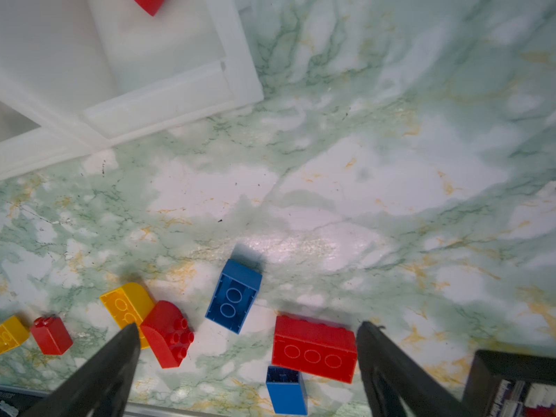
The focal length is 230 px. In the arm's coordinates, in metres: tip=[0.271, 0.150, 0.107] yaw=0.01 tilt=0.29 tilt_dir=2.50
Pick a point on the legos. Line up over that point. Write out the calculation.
Legos: pixel (234, 294)
Where the gripper would land: (271, 233)
Error right in the picture ≈ -0.027 m
Error up in the picture ≈ -0.045 m
Picture right, in the arm's axes = (cos(yaw), sin(yaw)) = (cos(0.01), sin(0.01)) = (1.000, 0.010)
Picture up, in the arm's axes = (-sin(yaw), cos(yaw)) = (-0.010, 1.000)
Move = error right × picture right + error up × picture up = -0.027 × (1.000, 0.010) + (-0.045) × (-0.010, 1.000) = (-0.027, -0.045) m
Goal = tip + move = (0.271, 0.150) + (-0.027, -0.045) = (0.244, 0.105) m
Length of the move = √((-0.027)² + (-0.045)²) = 0.052 m
Lined up before the move (within 0.02 m)? 0.052 ≥ 0.02, so no
